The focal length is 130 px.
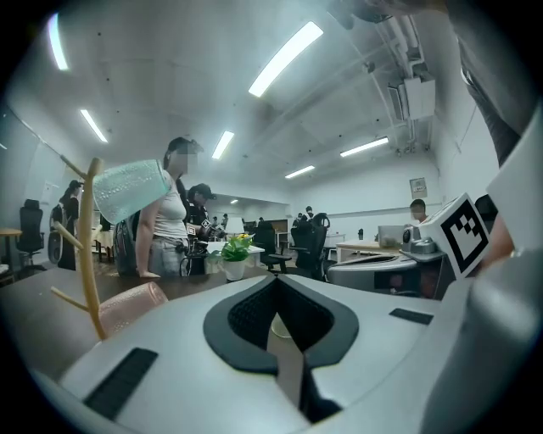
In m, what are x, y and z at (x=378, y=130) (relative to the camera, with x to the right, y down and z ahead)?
(2.769, -2.173, 2.408)

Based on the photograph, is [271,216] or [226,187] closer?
[226,187]

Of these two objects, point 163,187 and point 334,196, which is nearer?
point 163,187

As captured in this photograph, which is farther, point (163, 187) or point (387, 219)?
point (387, 219)

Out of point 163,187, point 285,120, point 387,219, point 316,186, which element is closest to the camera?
point 163,187

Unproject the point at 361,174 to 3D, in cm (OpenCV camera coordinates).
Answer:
(307.7, -139.0, 384.5)

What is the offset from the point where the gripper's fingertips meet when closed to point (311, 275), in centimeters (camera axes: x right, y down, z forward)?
(37.5, 55.6, 104.5)

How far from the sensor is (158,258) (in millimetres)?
493

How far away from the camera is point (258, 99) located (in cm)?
212.8

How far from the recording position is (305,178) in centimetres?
552.3

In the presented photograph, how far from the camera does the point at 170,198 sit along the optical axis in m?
0.607

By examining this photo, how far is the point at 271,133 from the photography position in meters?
3.067

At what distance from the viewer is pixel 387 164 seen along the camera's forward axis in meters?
3.162

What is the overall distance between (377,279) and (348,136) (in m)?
4.045

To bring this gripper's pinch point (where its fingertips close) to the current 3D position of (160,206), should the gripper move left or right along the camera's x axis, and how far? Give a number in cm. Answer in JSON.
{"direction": "left", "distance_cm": 60.4}

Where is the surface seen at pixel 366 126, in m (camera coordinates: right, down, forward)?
(2.360, -2.192, 2.400)

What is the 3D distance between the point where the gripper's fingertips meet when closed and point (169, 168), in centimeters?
90.9

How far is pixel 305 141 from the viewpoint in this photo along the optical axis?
3321mm

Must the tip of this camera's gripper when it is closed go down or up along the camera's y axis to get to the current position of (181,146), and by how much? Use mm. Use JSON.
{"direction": "up", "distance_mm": 485}

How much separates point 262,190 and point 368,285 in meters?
5.402

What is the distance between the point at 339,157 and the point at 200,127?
4364 mm

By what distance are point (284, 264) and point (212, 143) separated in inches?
156.95

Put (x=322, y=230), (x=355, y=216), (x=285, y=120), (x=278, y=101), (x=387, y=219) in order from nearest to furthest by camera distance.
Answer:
(x=322, y=230)
(x=278, y=101)
(x=285, y=120)
(x=387, y=219)
(x=355, y=216)

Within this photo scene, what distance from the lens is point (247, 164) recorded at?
15.048 ft

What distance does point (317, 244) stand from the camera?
3.970 feet

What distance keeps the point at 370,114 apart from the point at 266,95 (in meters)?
2.313

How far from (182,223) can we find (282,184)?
550.2 cm
